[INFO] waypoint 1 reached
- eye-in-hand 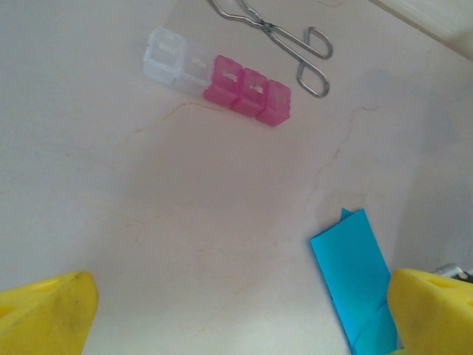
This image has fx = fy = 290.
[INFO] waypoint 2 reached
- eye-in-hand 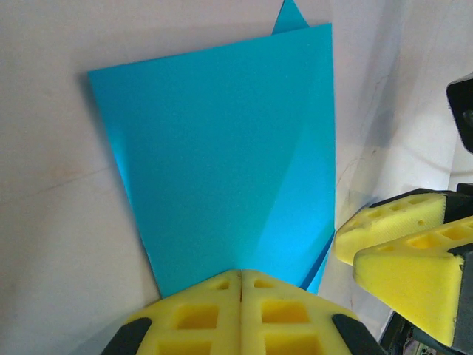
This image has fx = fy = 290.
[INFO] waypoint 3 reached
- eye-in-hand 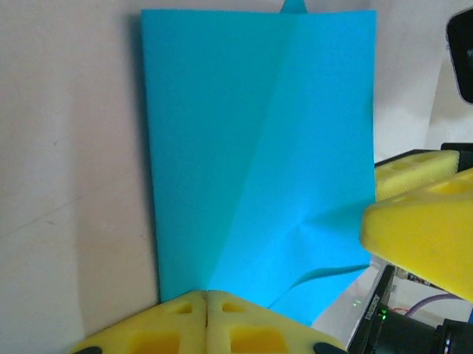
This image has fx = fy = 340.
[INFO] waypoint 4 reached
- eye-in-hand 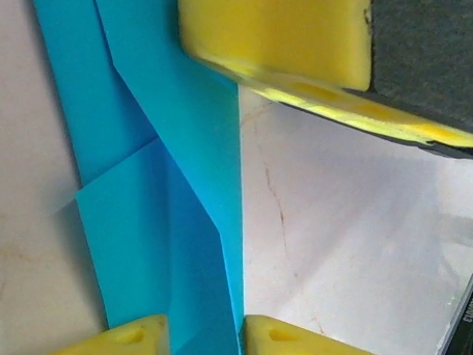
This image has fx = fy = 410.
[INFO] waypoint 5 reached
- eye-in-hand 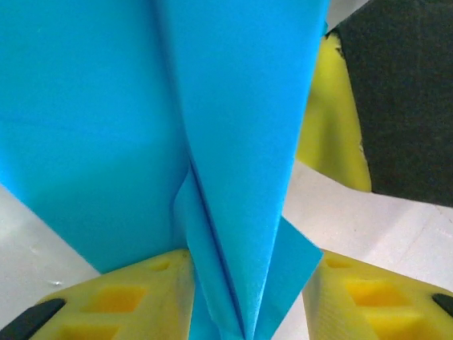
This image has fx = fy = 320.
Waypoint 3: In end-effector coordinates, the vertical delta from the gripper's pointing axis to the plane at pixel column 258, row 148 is four centimetres up.
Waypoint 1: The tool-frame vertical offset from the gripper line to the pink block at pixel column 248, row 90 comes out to three centimetres up.
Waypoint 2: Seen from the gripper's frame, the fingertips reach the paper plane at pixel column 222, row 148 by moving one centimetre to the left, four centimetres up and one centimetre forward.
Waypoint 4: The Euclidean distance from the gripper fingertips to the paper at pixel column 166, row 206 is three centimetres.
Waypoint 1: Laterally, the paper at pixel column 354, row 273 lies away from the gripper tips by twelve centimetres to the right.
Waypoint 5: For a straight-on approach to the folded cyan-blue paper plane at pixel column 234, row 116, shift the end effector zero centimetres to the left and five centimetres up.
